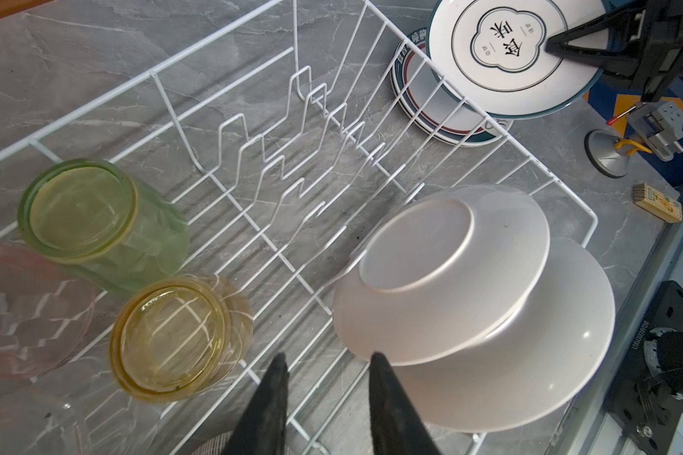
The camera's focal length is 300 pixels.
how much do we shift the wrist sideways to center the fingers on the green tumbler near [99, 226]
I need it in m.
left by 0.138 m
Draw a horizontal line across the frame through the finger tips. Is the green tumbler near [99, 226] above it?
yes
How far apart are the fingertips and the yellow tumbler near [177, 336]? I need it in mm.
roughly 120 mm
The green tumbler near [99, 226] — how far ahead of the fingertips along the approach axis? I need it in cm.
roughly 9.6 cm
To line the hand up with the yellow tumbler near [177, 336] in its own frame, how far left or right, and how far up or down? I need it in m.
left by 0.086 m, down by 0.055 m
